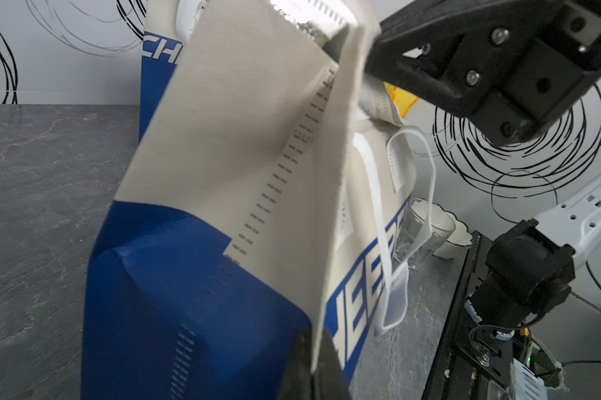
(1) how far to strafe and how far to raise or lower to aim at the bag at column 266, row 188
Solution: 1 inch left, 2 inches up
